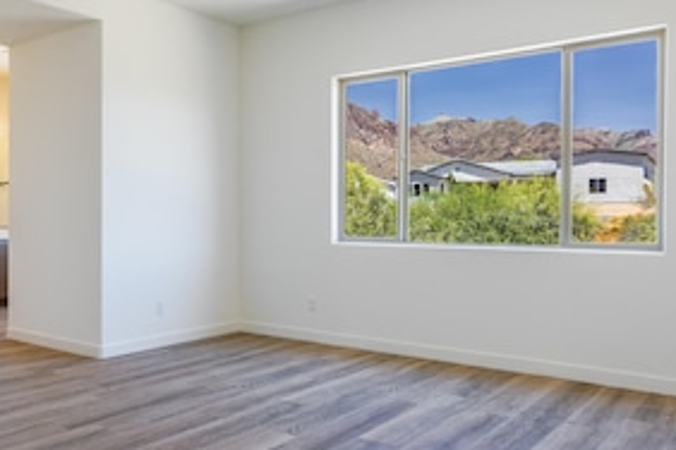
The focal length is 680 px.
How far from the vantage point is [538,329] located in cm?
500

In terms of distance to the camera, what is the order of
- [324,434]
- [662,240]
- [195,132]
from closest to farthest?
[324,434] → [662,240] → [195,132]

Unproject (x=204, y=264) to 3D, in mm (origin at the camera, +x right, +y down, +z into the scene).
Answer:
(-1172, 345, 5776)

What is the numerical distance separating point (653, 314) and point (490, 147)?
1.53 m

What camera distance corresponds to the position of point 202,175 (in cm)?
575

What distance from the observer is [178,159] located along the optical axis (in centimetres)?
549

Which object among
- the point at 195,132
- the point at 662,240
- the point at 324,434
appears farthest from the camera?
the point at 195,132

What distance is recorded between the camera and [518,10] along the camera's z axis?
5031mm

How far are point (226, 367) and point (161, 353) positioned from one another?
67 cm

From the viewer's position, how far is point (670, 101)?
4.61 metres

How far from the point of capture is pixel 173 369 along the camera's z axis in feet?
14.8

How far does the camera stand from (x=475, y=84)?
5432 millimetres

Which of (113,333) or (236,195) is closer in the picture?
(113,333)

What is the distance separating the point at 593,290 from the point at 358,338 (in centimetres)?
168

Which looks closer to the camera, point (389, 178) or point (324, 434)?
point (324, 434)

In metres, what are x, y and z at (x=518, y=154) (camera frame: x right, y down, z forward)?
(1.19, -0.49, 5.29)

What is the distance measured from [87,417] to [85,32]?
9.63 feet

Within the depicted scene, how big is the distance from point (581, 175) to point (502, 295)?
3.08ft

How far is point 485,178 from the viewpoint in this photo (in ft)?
17.7

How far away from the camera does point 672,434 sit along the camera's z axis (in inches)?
149

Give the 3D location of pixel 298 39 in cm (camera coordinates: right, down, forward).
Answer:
(-38, -157, 589)

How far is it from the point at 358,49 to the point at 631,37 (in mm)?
1812

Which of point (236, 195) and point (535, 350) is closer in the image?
point (535, 350)
